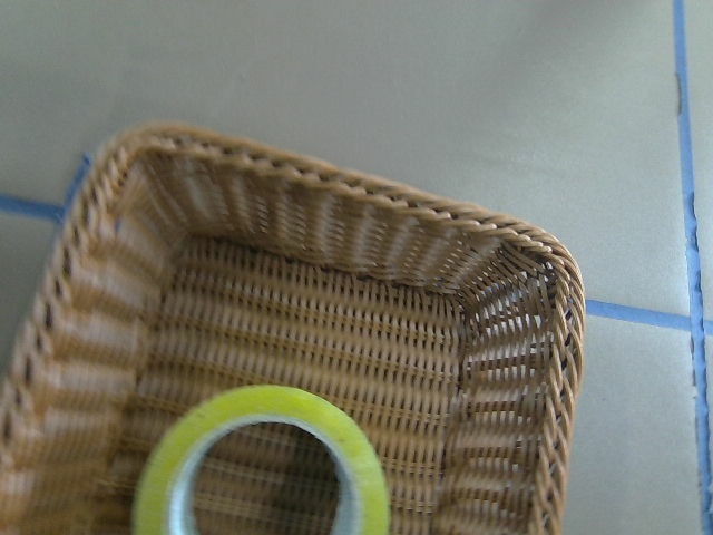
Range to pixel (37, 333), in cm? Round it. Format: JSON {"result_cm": 22}
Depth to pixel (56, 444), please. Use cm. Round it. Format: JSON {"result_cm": 23}
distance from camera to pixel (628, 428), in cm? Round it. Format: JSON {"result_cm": 32}
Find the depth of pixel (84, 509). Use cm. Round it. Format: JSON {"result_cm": 25}
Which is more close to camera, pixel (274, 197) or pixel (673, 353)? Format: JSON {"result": "pixel (274, 197)"}
